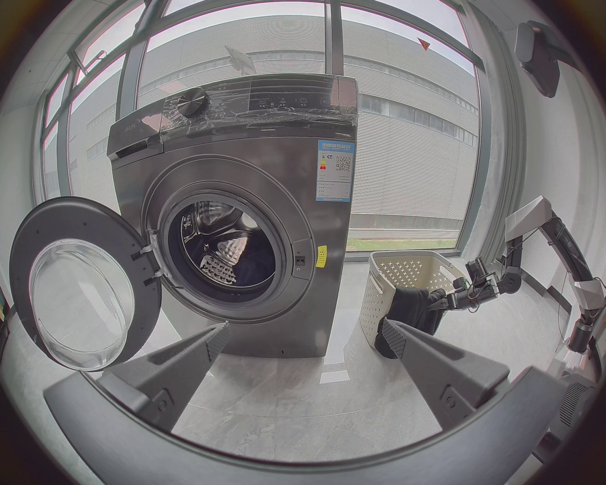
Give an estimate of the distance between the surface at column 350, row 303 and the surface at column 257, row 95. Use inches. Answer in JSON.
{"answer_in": 36.2}
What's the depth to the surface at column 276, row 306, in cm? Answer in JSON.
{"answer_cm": 42.3}
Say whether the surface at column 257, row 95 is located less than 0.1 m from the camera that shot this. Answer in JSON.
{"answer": false}
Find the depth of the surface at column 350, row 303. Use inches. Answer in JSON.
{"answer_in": 33.1}
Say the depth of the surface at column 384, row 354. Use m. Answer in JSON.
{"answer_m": 0.447}
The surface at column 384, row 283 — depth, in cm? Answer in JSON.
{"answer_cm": 49.0}
